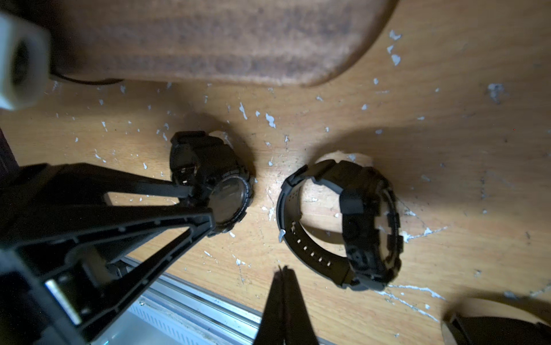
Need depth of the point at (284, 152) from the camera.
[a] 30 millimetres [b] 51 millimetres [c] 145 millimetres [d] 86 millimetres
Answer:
c
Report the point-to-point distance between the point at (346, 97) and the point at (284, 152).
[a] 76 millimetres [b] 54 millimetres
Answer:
b
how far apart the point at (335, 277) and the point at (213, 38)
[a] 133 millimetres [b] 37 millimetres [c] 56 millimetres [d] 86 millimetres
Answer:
a
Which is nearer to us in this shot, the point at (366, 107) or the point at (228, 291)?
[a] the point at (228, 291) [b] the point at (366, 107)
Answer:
b
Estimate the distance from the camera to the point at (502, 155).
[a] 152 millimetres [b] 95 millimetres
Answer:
b
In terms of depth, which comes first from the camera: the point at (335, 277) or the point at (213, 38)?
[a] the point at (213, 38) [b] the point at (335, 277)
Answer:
a
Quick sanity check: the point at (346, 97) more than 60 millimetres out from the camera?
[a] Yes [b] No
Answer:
a
